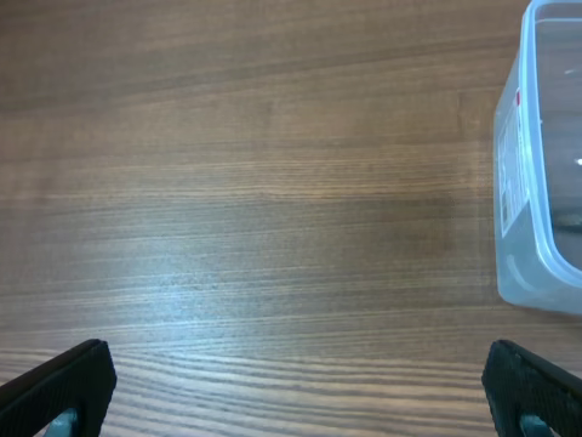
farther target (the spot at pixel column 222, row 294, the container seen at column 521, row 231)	spot at pixel column 222, row 294
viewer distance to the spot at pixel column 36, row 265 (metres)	0.330
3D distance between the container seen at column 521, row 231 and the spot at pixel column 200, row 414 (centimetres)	23.0
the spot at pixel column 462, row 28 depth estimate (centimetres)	36.2
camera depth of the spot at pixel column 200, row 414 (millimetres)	263
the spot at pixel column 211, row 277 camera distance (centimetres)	30.1
